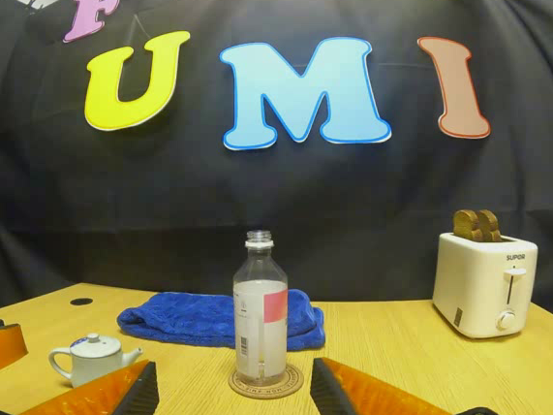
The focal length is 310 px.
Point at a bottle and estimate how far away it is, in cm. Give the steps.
Pixel: (259, 282)
Endpoints: (234, 308), (287, 308)
Span in pixels = 287 − 234 = 53 px
Physical span ≈ 5.3 cm
Distance from the camera = focal length × physical span ÷ span in pixels = 310 × 5.3 ÷ 53 = 31.0 cm
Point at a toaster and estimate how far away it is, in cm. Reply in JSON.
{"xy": [487, 271], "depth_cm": 31.3}
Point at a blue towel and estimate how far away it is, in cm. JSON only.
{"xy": [190, 319], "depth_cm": 47.6}
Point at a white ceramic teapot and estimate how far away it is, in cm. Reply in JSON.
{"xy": [96, 355], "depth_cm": 27.0}
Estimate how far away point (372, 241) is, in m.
0.558
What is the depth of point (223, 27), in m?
0.575
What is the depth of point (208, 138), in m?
0.607
